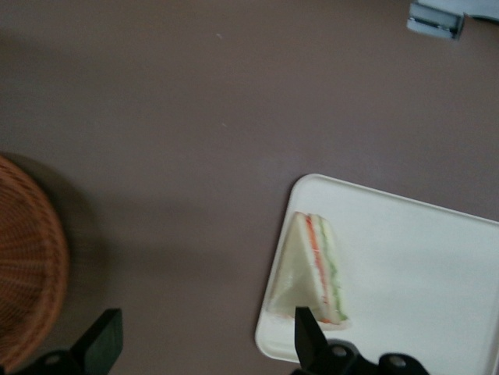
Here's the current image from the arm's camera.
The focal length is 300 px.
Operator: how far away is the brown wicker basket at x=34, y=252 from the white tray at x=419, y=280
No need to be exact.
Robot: Between the white tray at x=419, y=280 and the brown wicker basket at x=34, y=252, the distance is 53 cm.
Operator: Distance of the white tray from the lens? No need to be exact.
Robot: From the lens, the white tray is about 44 cm away.
